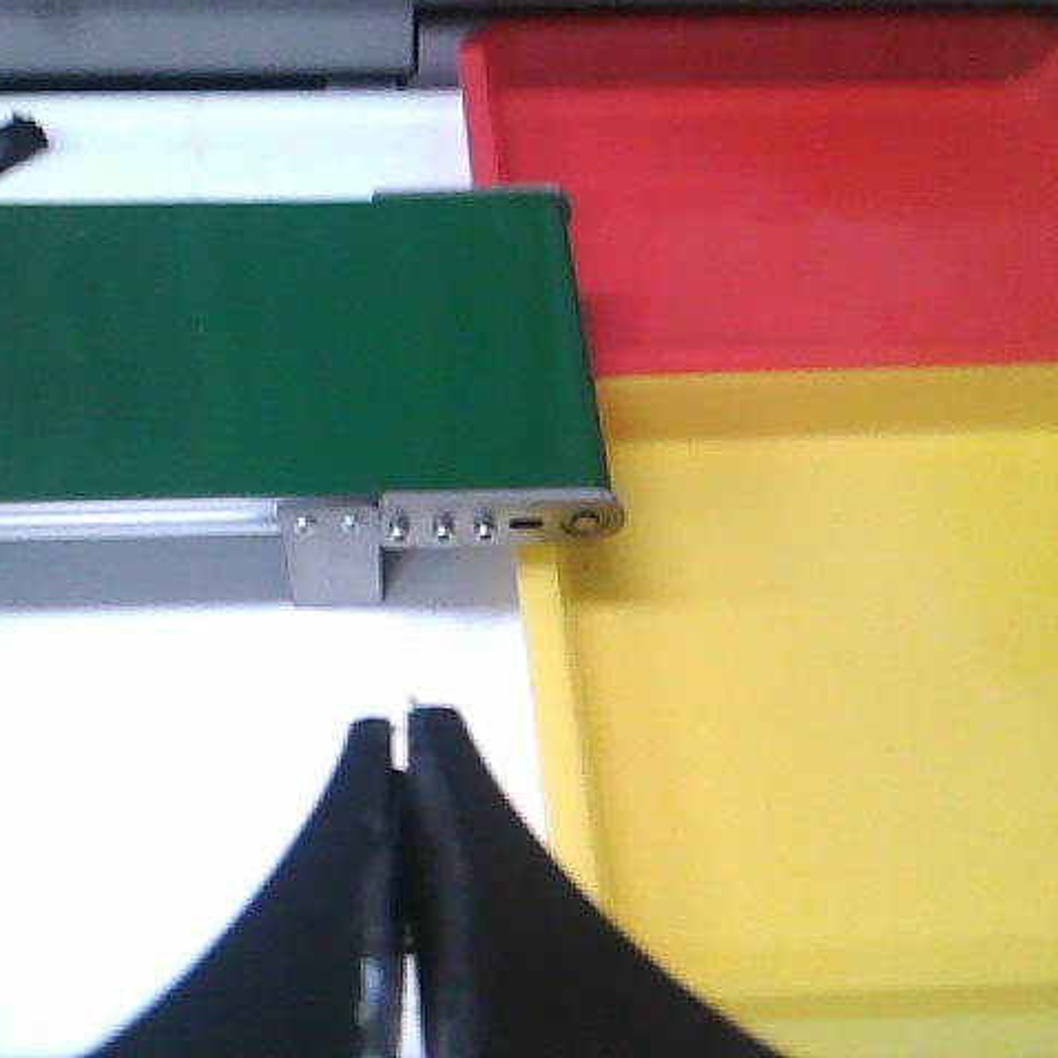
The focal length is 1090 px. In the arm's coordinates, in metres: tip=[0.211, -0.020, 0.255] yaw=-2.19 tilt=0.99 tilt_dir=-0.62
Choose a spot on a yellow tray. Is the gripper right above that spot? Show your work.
Yellow tray: pixel (824, 687)
Going straight down, the gripper lands: below the picture
Gap right in the picture ~ 0.141 m
Gap up in the picture ~ 0.131 m
Picture right, in the arm's axes = (cos(yaw), sin(yaw)) = (cos(-2.19), sin(-2.19)) = (-0.580, -0.814)
Picture up, in the arm's axes = (-sin(yaw), cos(yaw)) = (0.814, -0.580)
Move = gap right * picture right + gap up * picture up = 0.141 * (-0.580, -0.814) + 0.131 * (0.814, -0.580) = (0.025, -0.191) m
Target = tip + move = (0.211, -0.020) + (0.025, -0.191) = (0.236, -0.211) m
Distance to move = sqrt(0.025**2 + (-0.191)**2) = 0.193 m
Lined up (within 0.02 m)? 0.193 >= 0.02, so no
